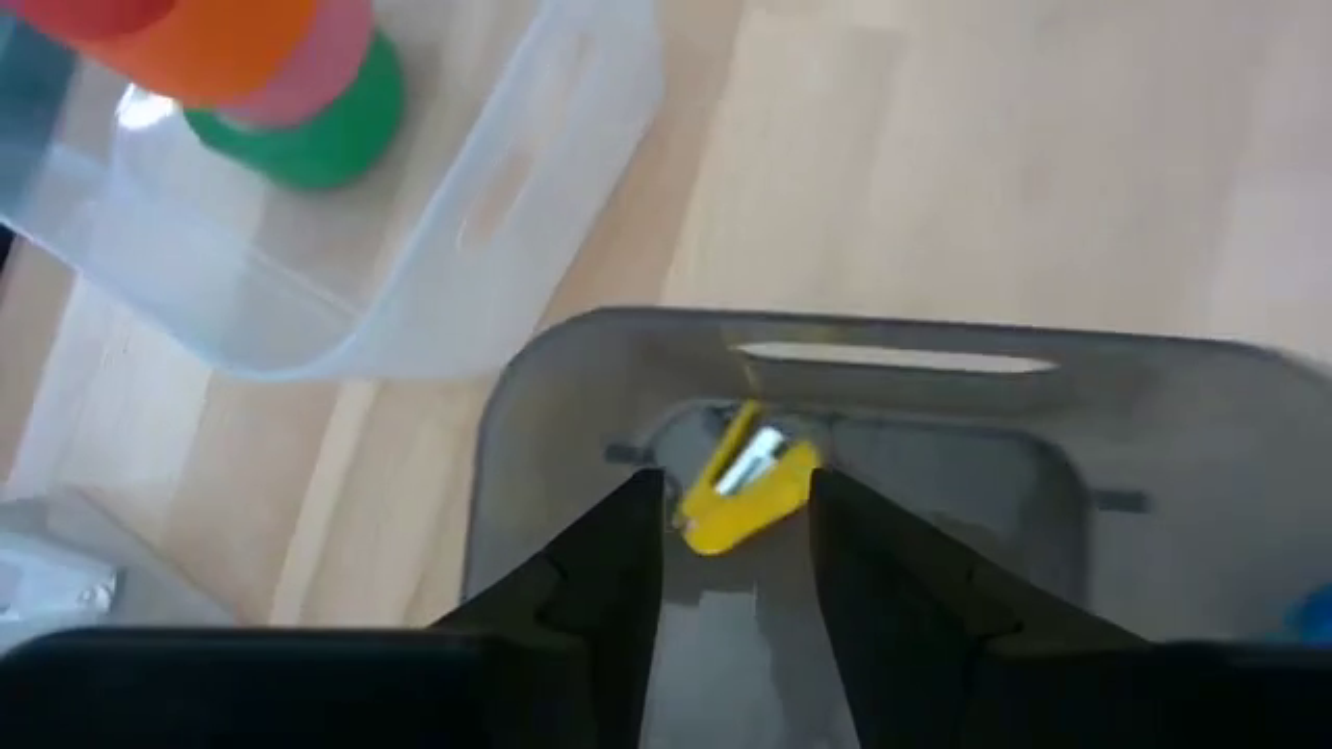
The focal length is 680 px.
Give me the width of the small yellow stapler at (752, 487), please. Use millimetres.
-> 24 mm
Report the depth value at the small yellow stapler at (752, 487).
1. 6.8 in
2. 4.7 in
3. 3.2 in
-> 1.
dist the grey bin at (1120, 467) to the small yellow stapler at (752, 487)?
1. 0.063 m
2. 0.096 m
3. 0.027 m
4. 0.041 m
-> 2.
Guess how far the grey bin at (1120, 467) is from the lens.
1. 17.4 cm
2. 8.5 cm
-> 1.
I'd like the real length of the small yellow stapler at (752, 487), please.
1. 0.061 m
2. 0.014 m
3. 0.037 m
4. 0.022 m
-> 3.
